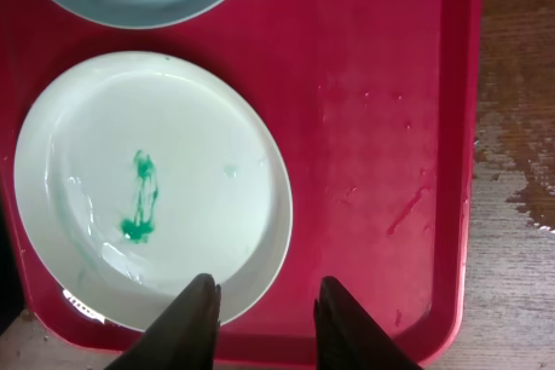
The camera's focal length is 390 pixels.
If you faced the camera, which of your ears, right or left, would be farther from the plate at (152, 192)?
left
Suppose the image is mirrored across its horizontal midline. Is the plate at (152, 192) then right or left of centre?
left
